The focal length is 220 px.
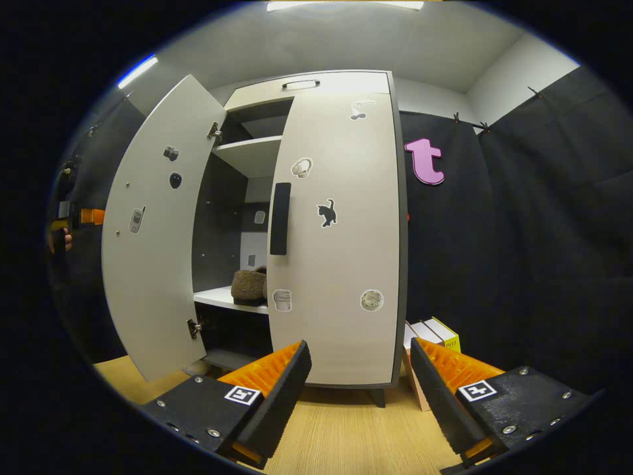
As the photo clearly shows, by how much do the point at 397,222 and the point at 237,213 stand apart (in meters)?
0.565

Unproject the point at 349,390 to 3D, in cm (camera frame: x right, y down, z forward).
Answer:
(6.8, 50.8, 45.7)

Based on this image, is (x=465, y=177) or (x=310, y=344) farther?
(x=465, y=177)

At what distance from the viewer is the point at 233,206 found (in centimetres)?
68.8

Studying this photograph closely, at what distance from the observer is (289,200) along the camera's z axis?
399mm

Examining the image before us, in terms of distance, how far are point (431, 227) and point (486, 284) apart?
388 mm

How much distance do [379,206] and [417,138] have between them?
0.735 meters

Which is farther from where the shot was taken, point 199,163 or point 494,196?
point 494,196

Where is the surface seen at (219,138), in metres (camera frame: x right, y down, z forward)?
(-0.295, -0.317, 0.499)

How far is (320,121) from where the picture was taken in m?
0.417

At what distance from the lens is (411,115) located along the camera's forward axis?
0.833 m

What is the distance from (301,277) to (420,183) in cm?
70.6

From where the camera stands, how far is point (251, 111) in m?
0.508

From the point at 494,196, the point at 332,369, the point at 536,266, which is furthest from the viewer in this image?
the point at 494,196

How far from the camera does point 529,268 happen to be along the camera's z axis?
48.7 centimetres

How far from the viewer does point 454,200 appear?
74.5 cm

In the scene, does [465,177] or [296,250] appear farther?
[465,177]

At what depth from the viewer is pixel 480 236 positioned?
697 mm

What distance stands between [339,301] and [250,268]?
1.562 ft

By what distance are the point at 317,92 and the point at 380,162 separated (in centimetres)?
31.7

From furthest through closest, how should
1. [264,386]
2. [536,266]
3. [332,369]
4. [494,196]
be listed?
1. [494,196]
2. [536,266]
3. [332,369]
4. [264,386]

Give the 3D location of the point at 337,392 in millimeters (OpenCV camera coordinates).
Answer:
(33, 508, 452)

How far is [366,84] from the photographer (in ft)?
1.395
